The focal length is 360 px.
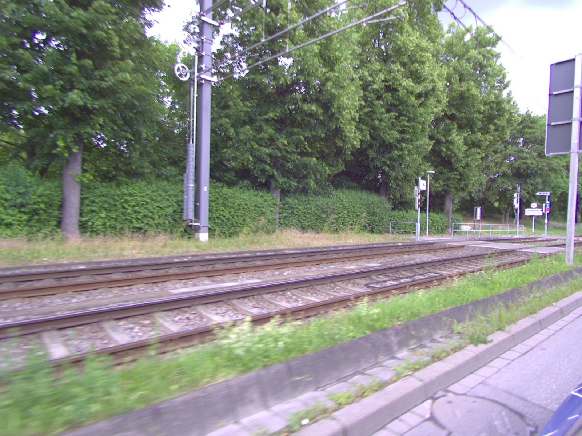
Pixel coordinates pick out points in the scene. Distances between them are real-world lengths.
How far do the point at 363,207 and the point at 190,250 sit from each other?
35.7 ft

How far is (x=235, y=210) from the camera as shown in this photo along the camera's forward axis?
48.2 ft

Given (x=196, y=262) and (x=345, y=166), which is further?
(x=345, y=166)

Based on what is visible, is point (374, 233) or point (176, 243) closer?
point (176, 243)

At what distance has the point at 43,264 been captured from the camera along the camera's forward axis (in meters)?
8.08

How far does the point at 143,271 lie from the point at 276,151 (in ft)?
27.2

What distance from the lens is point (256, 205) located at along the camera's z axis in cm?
1546

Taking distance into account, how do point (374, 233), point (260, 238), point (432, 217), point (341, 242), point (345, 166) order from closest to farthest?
point (260, 238) → point (341, 242) → point (374, 233) → point (345, 166) → point (432, 217)

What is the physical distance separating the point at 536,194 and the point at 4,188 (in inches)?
2104

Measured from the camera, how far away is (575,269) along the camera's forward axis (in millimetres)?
8128

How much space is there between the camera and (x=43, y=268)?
26.3 feet

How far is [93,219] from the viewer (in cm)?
1161

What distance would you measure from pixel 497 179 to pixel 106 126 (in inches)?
1765

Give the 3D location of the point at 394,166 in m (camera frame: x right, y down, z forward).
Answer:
(5.84, -2.78, 20.22)

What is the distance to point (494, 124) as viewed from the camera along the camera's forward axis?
2575 cm

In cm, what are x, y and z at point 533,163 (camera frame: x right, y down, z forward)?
(2814, -611, 4165)

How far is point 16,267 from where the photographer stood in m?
7.73

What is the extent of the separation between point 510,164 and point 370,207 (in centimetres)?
3249

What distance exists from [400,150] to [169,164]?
38.7 feet

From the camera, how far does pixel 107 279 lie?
7.75 metres

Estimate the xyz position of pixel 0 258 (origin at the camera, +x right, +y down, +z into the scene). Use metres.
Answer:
(-6.64, 0.88, 8.29)

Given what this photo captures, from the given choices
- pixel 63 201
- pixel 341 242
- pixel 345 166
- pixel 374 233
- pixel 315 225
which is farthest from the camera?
pixel 345 166

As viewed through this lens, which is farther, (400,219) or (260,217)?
(400,219)
